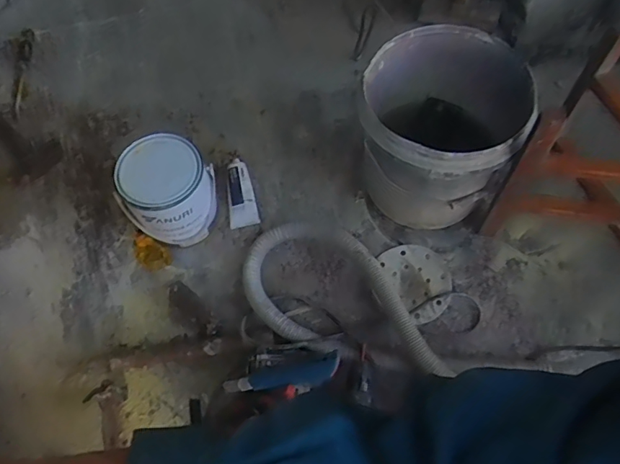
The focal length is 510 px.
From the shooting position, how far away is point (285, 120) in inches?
43.25

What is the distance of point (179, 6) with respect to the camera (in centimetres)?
127.8

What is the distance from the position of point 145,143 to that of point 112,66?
459mm

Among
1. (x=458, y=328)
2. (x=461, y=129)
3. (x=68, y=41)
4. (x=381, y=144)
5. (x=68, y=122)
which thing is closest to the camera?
(x=381, y=144)

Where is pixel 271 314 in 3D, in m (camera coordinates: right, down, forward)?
(-0.064, 0.138, 0.846)

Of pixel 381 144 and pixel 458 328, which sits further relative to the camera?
pixel 458 328

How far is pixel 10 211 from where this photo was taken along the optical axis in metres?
1.017

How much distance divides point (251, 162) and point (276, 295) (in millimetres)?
296

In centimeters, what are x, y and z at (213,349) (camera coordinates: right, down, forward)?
(-16.1, 19.6, 84.0)

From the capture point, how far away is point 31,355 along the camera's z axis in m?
0.882

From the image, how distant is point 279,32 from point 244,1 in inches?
5.42

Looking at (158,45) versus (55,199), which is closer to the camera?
(55,199)

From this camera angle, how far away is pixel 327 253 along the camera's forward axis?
0.949 meters

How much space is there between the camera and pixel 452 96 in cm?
94.6

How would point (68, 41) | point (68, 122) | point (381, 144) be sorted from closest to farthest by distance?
1. point (381, 144)
2. point (68, 122)
3. point (68, 41)

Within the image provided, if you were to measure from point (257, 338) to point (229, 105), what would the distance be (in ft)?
1.787

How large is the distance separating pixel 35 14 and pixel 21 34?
0.075 meters

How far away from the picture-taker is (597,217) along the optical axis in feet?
2.707

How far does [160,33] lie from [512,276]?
0.942m

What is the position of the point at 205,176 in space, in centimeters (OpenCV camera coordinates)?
(-18.2, -9.6, 87.8)

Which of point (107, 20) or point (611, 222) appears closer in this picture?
point (611, 222)

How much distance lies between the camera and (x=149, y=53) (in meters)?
1.197

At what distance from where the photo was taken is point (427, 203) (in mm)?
855
